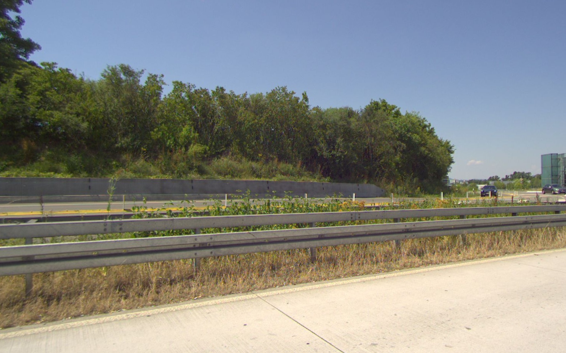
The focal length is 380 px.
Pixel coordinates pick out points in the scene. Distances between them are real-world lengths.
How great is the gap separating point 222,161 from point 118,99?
681cm

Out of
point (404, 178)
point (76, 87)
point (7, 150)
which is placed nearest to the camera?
point (7, 150)

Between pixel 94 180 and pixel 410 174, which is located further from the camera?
pixel 410 174

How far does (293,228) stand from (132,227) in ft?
7.65

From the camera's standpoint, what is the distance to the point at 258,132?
95.5ft

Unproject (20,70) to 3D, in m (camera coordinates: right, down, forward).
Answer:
(-13.17, -5.12, 19.40)

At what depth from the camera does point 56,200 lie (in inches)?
663

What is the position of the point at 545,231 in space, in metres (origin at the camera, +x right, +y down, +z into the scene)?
(6.65, 1.34, 9.37)

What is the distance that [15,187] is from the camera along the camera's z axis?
16.8 m

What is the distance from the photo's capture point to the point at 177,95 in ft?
78.6

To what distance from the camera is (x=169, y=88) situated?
80.4 ft

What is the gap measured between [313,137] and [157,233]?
24066 mm

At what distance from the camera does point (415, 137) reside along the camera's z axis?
3851cm

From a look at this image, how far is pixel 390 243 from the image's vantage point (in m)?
7.58

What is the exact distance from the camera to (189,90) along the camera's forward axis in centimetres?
2550

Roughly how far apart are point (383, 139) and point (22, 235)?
33049mm

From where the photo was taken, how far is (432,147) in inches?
1835

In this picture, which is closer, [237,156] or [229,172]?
[229,172]

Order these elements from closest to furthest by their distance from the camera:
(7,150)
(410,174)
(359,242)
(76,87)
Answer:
(359,242)
(7,150)
(76,87)
(410,174)

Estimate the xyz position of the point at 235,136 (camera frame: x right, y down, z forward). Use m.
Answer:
(-3.21, -2.58, 25.61)

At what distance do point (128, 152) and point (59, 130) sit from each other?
3562 millimetres

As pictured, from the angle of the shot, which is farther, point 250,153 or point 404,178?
point 404,178

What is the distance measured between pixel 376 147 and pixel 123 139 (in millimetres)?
23077
